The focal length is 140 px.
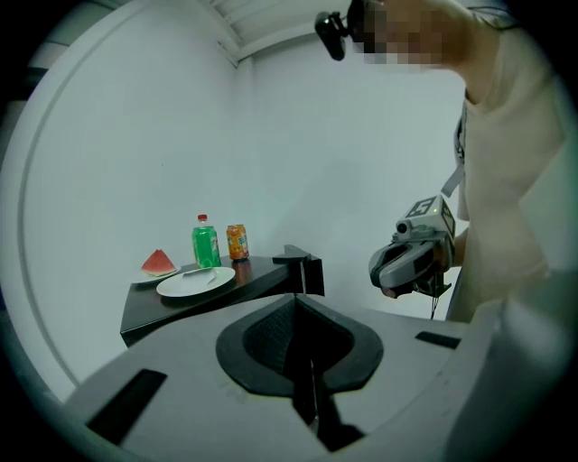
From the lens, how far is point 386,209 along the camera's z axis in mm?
588

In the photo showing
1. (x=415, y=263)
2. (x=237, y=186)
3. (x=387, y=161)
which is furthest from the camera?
(x=237, y=186)

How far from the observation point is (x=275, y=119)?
723mm

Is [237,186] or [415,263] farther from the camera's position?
[237,186]

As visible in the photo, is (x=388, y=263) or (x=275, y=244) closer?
(x=388, y=263)

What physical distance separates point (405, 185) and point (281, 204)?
0.663 meters

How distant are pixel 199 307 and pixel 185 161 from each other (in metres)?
0.627

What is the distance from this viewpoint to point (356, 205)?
0.629 m

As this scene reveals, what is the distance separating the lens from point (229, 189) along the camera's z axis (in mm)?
697

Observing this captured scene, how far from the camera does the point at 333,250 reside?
2.211 feet

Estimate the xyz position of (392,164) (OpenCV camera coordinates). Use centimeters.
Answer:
(50.9, -33.5, 56.1)

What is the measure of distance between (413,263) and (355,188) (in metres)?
0.581

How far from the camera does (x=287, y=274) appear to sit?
0.329 metres

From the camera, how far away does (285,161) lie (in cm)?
72.1

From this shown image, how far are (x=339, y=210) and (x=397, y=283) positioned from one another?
1.838 feet

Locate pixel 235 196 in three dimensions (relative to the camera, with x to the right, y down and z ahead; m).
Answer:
(-0.320, -0.193, 0.724)

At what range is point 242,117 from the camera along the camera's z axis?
29.30 inches

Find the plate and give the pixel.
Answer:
(195, 281)
